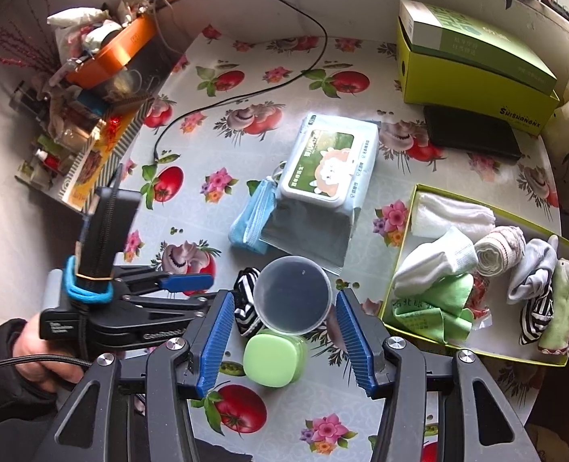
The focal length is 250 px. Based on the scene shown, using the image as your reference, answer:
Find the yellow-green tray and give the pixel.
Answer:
(482, 350)

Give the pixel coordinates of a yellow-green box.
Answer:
(474, 66)

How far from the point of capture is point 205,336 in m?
0.078

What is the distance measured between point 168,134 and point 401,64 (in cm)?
44.1

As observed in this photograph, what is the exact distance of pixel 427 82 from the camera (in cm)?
26.4

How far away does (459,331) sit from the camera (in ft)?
0.563

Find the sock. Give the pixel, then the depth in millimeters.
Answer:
[246,304], 252 millimeters

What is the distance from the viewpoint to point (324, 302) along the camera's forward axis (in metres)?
0.201

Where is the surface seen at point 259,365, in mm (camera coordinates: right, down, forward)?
(-22, 118, 195)

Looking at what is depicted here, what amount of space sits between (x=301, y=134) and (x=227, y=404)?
1.090ft

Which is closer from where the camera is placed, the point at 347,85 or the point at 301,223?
the point at 301,223

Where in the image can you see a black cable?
[244,95]

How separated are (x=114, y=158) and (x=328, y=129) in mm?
473

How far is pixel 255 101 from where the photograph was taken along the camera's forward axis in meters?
0.392

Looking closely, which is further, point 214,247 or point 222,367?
point 214,247

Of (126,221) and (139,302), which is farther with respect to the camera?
(139,302)

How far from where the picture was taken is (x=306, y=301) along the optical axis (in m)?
0.207

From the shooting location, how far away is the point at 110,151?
0.492 meters

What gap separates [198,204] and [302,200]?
18.5 centimetres

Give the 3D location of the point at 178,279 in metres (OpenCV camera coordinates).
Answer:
(-0.107, 0.050, 0.232)

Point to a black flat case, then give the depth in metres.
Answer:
[469,134], 0.262 metres

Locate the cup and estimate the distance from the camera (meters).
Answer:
(292, 294), 0.212 meters

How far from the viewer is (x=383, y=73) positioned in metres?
0.350
